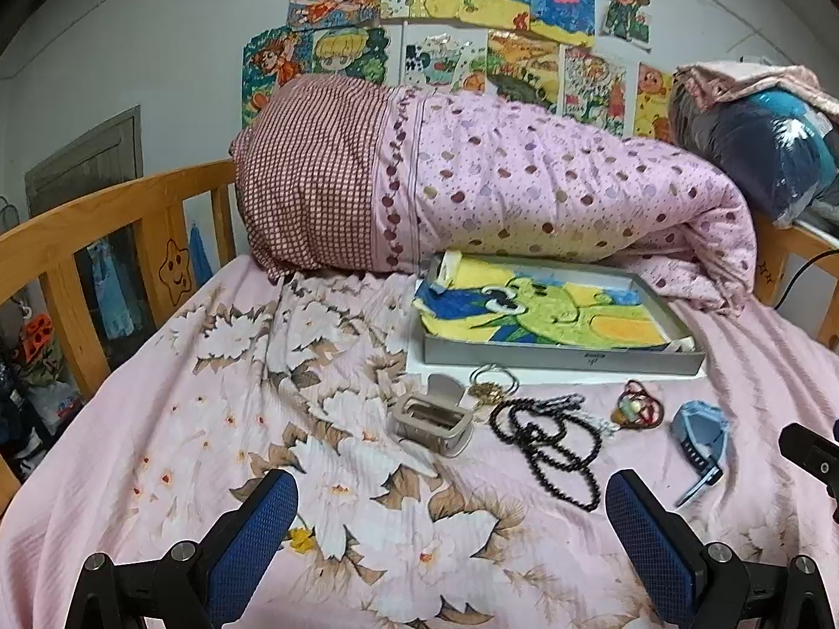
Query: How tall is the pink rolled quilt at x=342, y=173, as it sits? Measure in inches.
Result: 12.5 in
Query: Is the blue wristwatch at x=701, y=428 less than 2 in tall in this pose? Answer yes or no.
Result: Yes
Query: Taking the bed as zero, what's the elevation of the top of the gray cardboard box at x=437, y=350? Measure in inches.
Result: 1.5 in
